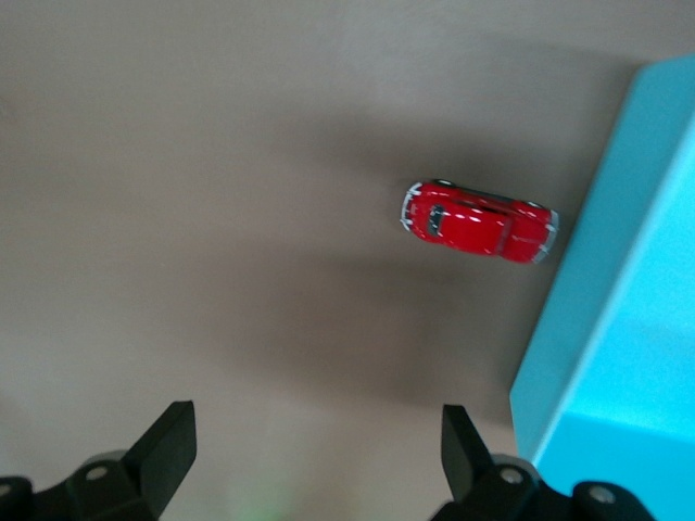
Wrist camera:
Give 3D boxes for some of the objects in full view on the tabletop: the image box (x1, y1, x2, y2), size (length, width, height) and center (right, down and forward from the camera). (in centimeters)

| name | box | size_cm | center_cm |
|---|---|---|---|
| red toy car | [401, 180, 558, 263] | [11.1, 4.1, 4.1] | [9.7, -3.2, 31.4] |

